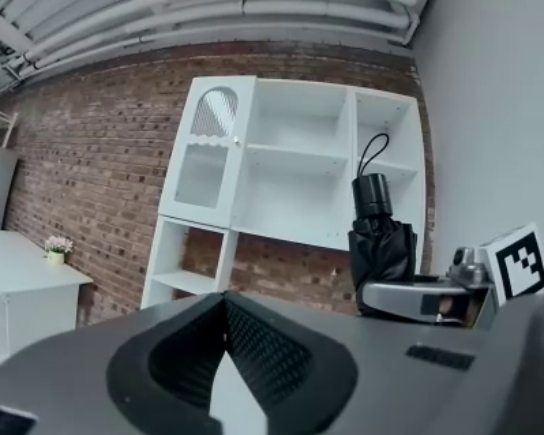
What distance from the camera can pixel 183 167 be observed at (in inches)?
28.66

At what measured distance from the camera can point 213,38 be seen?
3.578 feet

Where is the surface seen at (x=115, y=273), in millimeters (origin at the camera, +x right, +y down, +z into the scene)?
(-911, 377, 1006)

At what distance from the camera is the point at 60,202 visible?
1.03 m

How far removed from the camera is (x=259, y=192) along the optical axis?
96.3 centimetres

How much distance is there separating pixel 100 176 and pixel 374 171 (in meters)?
1.56

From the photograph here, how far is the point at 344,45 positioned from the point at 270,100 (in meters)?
0.81

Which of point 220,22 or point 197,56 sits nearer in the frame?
point 220,22

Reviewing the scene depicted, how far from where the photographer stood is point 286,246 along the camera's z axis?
3.361ft

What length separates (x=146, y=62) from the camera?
3.631 feet

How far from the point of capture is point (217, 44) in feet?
3.66

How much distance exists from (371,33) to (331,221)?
117.5cm

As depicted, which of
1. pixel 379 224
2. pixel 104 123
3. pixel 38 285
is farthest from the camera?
pixel 104 123

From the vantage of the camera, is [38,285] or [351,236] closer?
[351,236]

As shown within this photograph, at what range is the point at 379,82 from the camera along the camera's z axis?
3.548 ft

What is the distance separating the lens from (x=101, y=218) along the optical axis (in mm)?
1025

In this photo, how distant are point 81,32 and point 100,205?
1.44m

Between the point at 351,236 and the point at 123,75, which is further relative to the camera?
the point at 123,75

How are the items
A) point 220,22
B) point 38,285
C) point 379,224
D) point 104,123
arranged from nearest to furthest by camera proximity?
1. point 379,224
2. point 38,285
3. point 220,22
4. point 104,123

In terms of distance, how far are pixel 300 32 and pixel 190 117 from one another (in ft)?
3.33

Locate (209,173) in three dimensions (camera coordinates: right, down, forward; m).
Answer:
(-0.230, -0.161, 0.727)

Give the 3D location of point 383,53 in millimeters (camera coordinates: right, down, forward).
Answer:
(823, -1038, 1106)

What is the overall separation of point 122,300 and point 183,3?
1.97 metres
